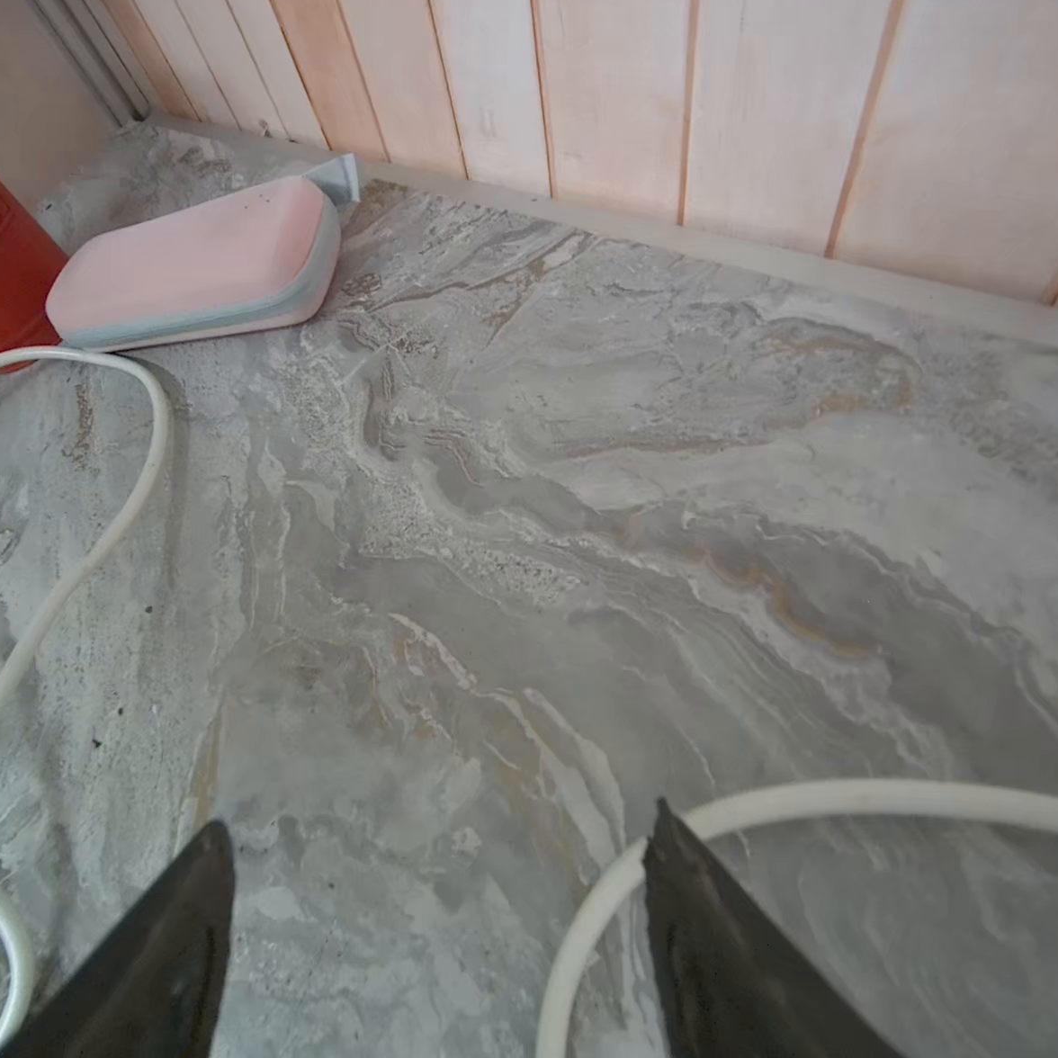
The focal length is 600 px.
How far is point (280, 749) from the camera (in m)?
0.22
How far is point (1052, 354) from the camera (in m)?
0.20
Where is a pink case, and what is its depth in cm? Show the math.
Pixel: (230, 264)
Edge pixels: (177, 212), (214, 336)
Apparent size = sqrt((214 - 177)^2 + (336 - 212)^2) = 129 px
Physical size ≈ 7.2 cm
Distance = focal length * physical size / apparent size = 600 * 7.2 / 129 = 33.5 cm
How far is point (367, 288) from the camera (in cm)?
32.5
